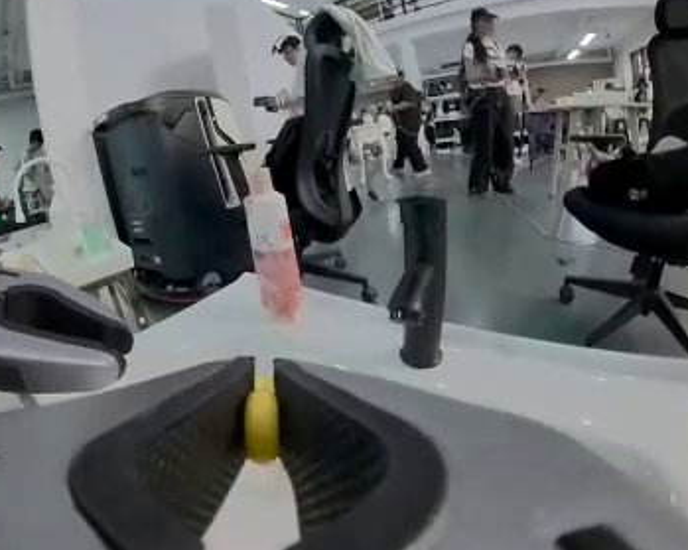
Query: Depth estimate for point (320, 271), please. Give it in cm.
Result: I'd estimate 137.6 centimeters.
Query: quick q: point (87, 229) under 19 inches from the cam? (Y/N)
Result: N
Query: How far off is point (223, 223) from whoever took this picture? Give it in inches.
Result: About 56.2 inches.
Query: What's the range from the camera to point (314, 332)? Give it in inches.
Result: Its depth is about 15.9 inches.
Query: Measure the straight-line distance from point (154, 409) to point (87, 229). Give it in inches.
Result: My estimate is 40.5 inches.
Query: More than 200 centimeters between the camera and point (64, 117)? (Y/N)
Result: N
